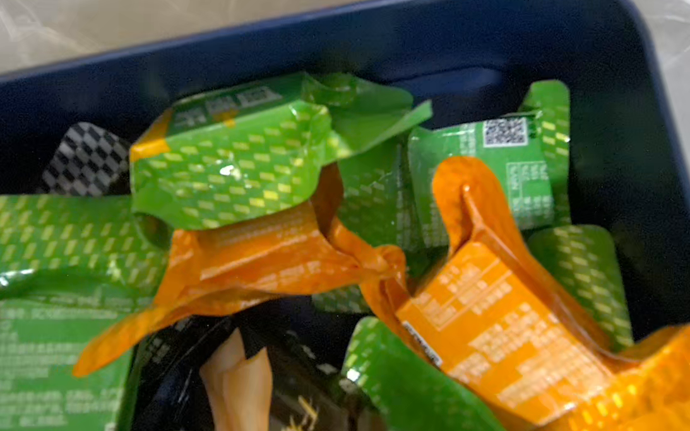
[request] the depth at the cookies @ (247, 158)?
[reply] 9.9 centimeters.
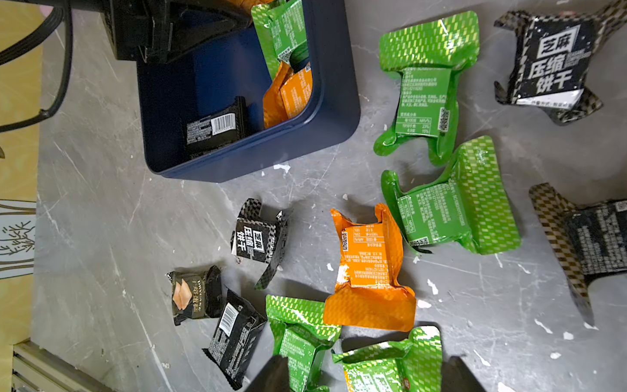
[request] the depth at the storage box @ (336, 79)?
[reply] 20.3 centimeters.
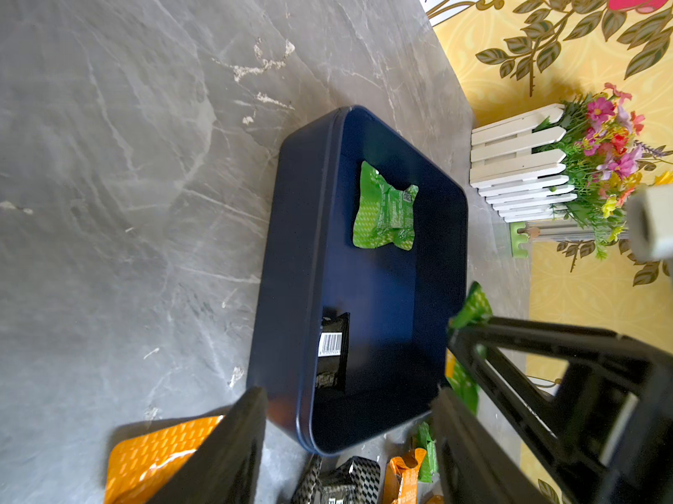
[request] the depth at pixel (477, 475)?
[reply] 6.3 centimeters.
